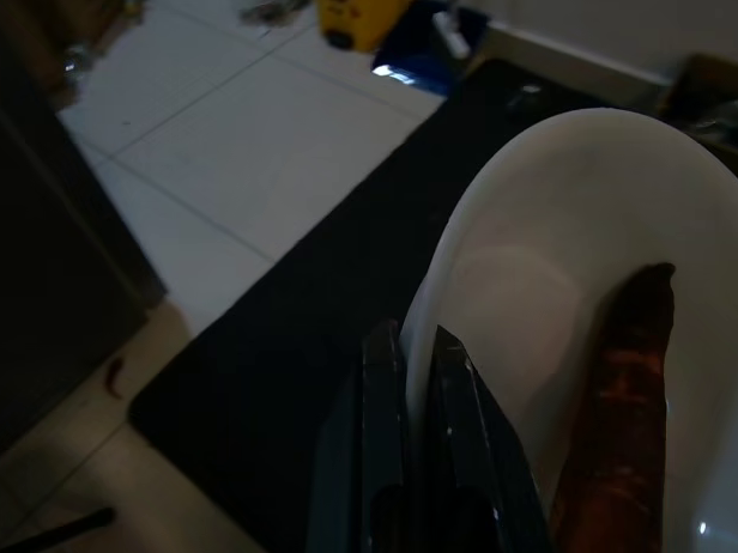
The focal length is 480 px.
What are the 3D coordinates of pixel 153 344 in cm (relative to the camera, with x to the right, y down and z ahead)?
(-37.7, 11.9, 83.9)

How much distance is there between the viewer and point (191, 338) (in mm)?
843

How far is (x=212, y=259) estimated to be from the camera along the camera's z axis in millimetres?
934

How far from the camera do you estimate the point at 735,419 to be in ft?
0.452

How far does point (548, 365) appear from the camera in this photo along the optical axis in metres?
0.130

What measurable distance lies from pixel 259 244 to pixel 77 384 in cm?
39.7

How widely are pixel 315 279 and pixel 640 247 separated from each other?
78.0cm

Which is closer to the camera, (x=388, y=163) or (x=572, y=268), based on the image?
(x=572, y=268)

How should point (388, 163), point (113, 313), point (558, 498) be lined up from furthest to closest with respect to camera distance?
1. point (388, 163)
2. point (113, 313)
3. point (558, 498)

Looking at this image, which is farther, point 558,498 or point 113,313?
point 113,313

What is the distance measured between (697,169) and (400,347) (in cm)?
9.3

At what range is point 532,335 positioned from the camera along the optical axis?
129 mm

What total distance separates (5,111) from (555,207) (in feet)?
1.860

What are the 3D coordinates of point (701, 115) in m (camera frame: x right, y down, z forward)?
(0.658, -0.319, 0.941)

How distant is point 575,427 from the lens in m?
0.123

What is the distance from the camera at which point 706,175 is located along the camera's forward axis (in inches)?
4.72

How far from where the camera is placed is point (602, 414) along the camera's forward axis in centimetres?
11.8
